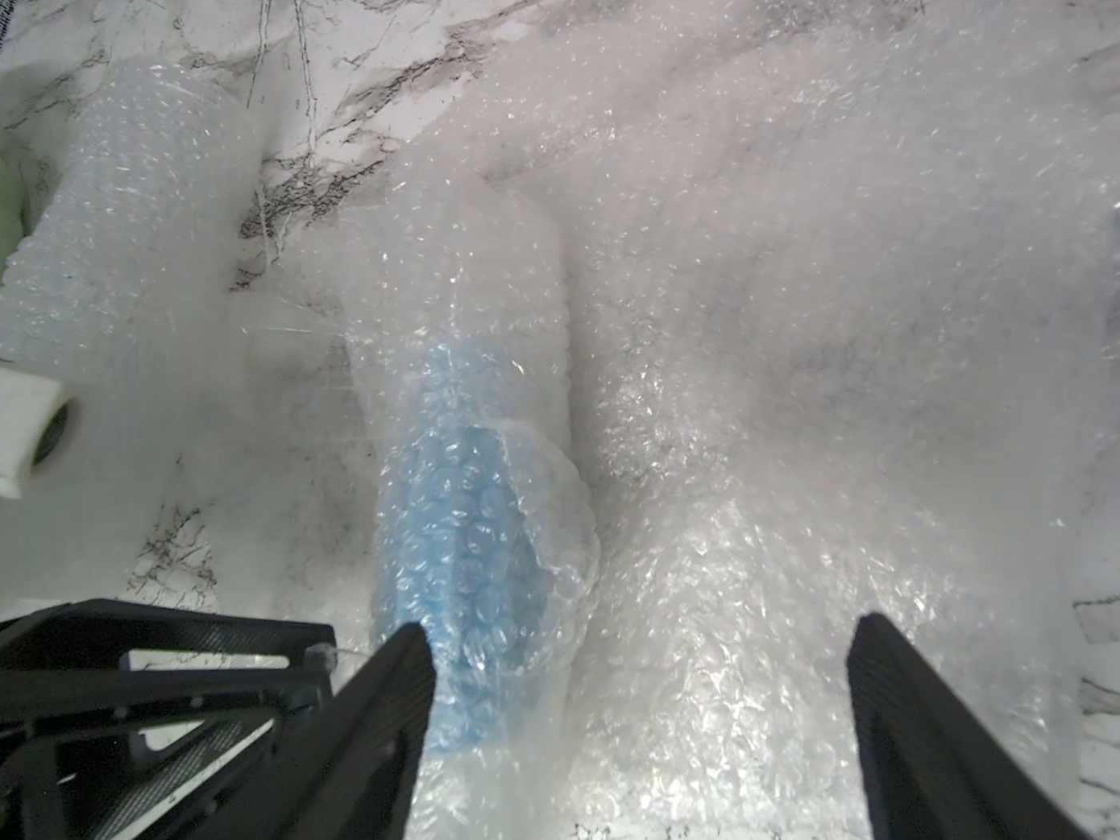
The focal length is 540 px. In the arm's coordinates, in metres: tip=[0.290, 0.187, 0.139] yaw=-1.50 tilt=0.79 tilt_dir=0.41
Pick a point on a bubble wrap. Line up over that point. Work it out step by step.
Bubble wrap: at (114, 295)
Where the gripper would land: (729, 583)
Offset right in the picture: about -0.279 m
Offset up in the picture: about 0.115 m
Picture right, in the arm's axes = (cos(yaw), sin(yaw)) = (cos(-1.50), sin(-1.50)) = (0.071, -0.997)
Picture up, in the arm's axes = (-sin(yaw), cos(yaw)) = (0.997, 0.071)
Move = offset right * picture right + offset up * picture up = -0.279 * (0.071, -0.997) + 0.115 * (0.997, 0.071) = (0.095, 0.286) m
New position = tip + move = (0.290, 0.187) + (0.095, 0.286) = (0.385, 0.473) m
Distance to move = sqrt(0.095^2 + 0.286^2) = 0.301 m
Lined up already (within 0.02 m)? 0.301 >= 0.02, so no
